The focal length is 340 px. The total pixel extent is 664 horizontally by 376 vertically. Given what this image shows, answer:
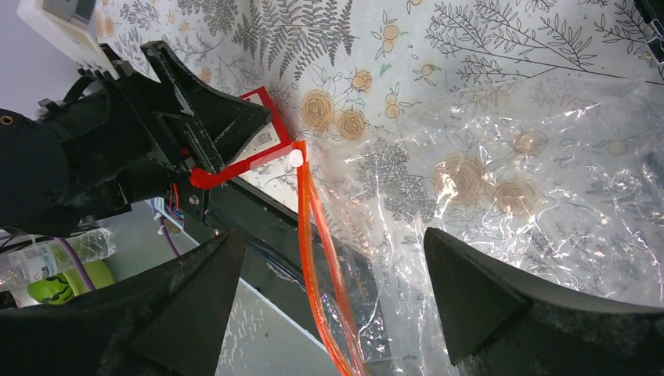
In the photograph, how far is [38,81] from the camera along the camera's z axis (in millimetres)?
590

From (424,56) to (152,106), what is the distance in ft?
0.671

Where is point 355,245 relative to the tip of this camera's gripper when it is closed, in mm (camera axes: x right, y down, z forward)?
(20, 35, 187)

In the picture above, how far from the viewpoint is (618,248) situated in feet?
0.701

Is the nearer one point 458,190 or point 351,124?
point 458,190

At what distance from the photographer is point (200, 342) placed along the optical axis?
103 mm

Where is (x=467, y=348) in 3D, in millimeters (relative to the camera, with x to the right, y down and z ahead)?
(40, 47, 102)

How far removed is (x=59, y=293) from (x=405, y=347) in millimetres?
719

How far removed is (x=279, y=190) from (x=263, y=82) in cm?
11.8

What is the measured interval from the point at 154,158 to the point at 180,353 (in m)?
0.227

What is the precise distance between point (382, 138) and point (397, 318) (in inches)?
6.80

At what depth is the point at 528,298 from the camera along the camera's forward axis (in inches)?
2.84

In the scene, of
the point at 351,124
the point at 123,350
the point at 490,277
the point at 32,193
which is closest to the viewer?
the point at 123,350

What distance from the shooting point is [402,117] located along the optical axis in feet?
0.911

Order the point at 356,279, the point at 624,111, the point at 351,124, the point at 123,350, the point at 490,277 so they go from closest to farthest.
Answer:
the point at 123,350
the point at 490,277
the point at 624,111
the point at 351,124
the point at 356,279

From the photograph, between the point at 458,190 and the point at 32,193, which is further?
the point at 458,190

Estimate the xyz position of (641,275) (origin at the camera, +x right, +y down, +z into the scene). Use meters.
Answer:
(0.192, 0.052, 0.210)

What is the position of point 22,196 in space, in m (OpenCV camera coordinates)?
(-0.155, 0.002, 0.166)

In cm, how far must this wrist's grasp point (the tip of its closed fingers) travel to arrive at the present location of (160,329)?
8.2

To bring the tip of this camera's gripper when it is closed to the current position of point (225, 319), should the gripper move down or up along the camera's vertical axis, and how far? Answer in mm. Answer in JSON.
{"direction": "down", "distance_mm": 29}

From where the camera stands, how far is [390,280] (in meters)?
0.321

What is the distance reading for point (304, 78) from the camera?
0.326 m

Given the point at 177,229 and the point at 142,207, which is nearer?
the point at 177,229

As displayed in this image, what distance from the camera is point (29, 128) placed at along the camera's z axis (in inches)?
6.48

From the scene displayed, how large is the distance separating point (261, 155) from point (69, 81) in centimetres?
55.5

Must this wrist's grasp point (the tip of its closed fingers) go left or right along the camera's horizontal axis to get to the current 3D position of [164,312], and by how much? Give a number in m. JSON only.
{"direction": "left", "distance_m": 0.041}

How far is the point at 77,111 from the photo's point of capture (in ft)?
0.742
